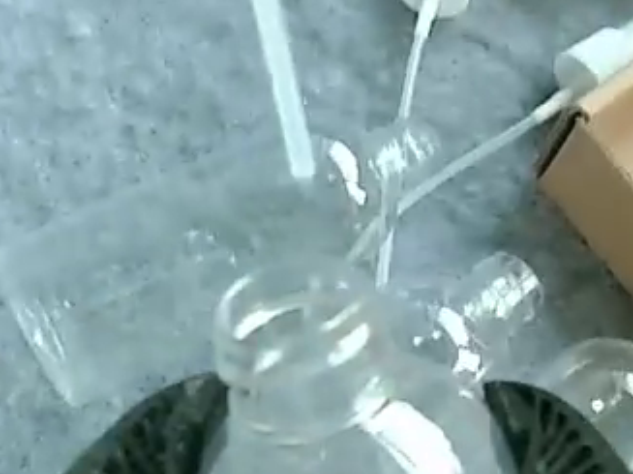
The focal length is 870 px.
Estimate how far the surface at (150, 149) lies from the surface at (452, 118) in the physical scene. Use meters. Straight line: 0.088 metres.
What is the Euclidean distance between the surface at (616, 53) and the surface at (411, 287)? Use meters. ~0.090 metres
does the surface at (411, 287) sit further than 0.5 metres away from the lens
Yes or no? No
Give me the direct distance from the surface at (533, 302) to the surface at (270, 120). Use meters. It's about 0.091 metres.
